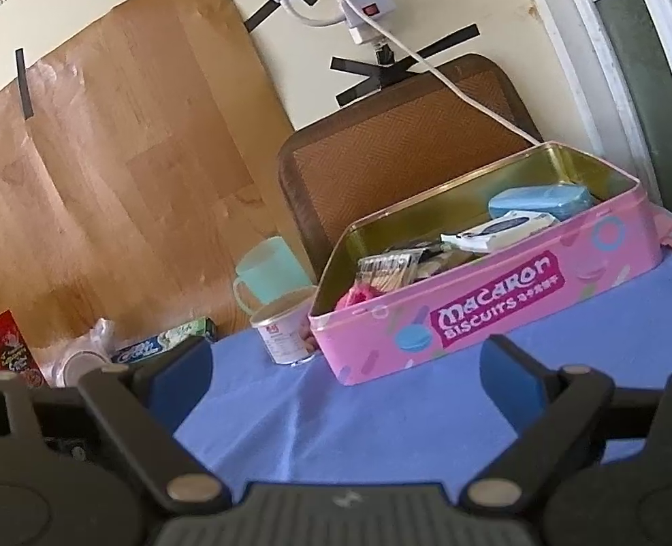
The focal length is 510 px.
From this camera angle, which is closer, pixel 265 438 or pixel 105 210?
pixel 265 438

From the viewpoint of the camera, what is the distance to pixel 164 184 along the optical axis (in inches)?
29.44

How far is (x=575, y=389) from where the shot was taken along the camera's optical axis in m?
0.083

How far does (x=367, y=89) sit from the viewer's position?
688 millimetres

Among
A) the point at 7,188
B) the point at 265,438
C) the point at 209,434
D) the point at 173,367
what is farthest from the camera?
the point at 7,188

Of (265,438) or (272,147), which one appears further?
(272,147)

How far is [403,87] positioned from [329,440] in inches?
19.70

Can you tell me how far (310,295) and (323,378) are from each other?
120 mm

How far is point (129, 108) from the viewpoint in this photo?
2.333ft

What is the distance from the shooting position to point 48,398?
0.081 meters

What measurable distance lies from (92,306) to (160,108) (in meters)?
0.368

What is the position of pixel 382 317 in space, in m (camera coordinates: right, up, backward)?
(0.036, -0.035, -0.397)

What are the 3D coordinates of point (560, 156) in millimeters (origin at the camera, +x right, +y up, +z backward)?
(285, 144, -589)

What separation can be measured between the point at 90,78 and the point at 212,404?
0.545 m

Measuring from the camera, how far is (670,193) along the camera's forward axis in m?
0.593

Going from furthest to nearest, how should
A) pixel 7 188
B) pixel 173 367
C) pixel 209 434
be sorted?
pixel 7 188 > pixel 209 434 > pixel 173 367

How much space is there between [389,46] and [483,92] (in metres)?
0.150

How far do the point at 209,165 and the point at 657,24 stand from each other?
0.622m

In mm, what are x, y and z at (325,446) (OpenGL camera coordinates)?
(-8, -127, -359)

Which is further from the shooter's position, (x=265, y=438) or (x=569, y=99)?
(x=569, y=99)

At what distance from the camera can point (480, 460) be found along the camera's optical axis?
0.278 m

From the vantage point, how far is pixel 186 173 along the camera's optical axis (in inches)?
29.15

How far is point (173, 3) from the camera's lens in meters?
0.658
